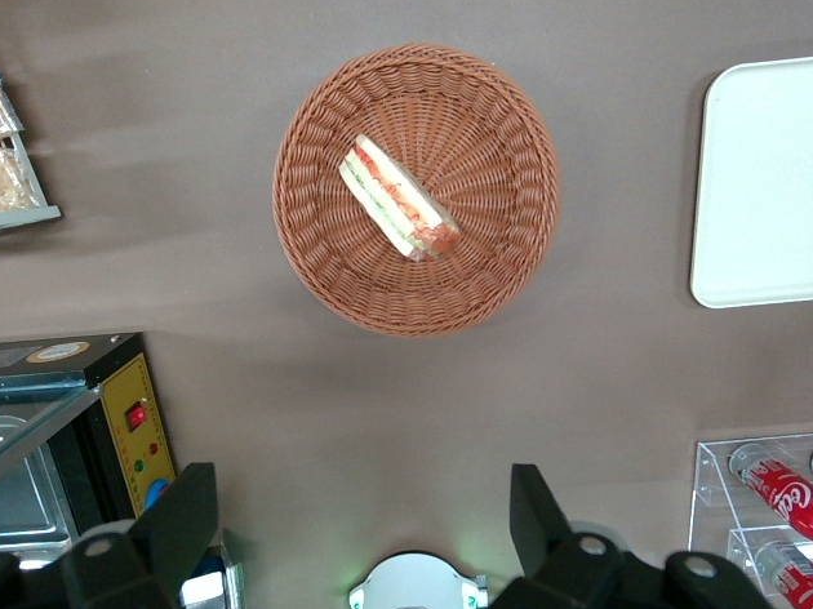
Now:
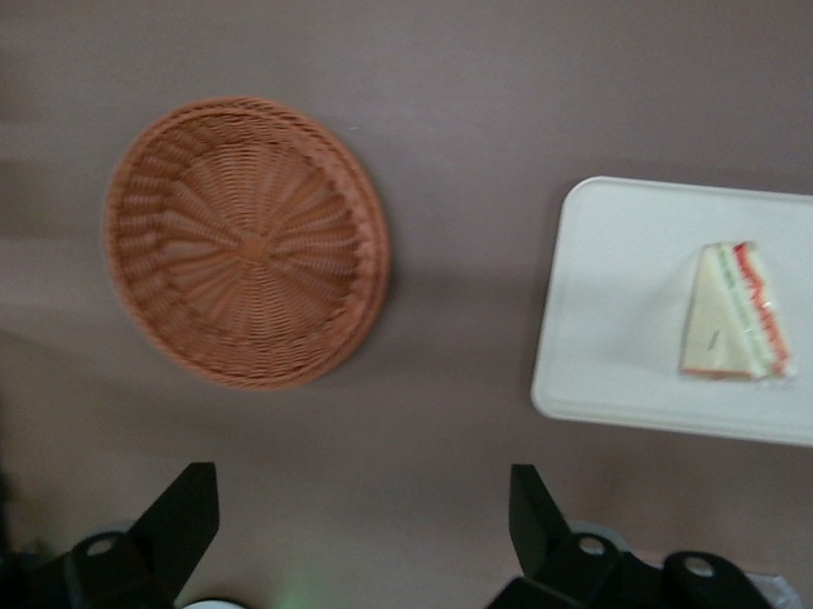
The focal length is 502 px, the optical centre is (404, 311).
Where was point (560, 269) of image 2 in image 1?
[707, 162]
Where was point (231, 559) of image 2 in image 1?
[415, 511]
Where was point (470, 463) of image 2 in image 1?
[636, 370]
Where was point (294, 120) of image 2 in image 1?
[455, 58]
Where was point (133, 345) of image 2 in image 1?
[297, 321]
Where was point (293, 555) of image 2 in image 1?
[474, 494]
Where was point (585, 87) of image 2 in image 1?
out of view
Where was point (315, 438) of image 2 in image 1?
[485, 376]
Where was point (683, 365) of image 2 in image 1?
out of view
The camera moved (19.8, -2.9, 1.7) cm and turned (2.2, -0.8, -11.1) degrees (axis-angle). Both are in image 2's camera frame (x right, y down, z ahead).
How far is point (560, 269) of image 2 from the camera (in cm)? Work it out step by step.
Match in image 1: (707, 162)
Lens distortion: small
Without the rotation = (707, 162) rotated by (-2.2, 0.8, 11.1) degrees = (735, 243)
Shift in x = 735 - 560 = 175 px
Pixels from centre = 735 - 404 = 331 px
Depth = (focal length * move right - pixels from centre * move ahead) / shift = (502 * 19.8 - 331 * 1.7) / 175 = (9939.6 - 562.7) / 175 = 9376.9 / 175 = 53.6 cm
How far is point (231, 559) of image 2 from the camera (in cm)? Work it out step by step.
Match in image 1: (415, 511)
Lens distortion: small
Without the rotation = (415, 511) rotated by (-2.2, 0.8, 11.1) degrees = (381, 533)
Shift in x = 381 - 231 = 150 px
Pixels from centre = 381 - 404 = -23 px
Depth = (focal length * move right - pixels from centre * move ahead) / shift = (502 * 19.8 - (-23) * 1.7) / 150 = (9939.6 - (-39.1)) / 150 = 9978.7 / 150 = 66.5 cm
